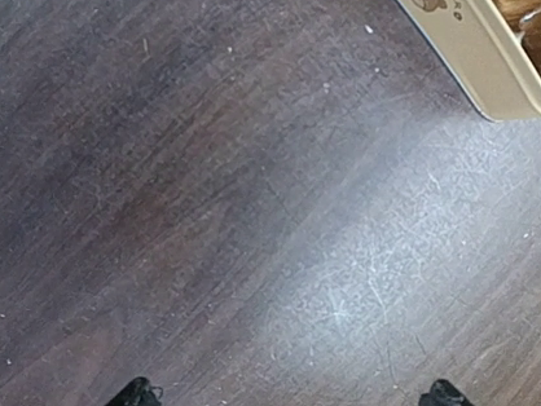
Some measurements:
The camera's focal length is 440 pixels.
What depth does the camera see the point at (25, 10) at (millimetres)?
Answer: 174mm
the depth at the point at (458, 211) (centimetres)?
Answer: 22.3cm
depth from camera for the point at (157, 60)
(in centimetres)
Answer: 18.8cm
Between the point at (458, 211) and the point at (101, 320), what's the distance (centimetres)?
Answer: 19.4cm
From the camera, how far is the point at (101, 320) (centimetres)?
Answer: 19.6cm
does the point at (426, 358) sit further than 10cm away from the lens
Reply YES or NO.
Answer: YES
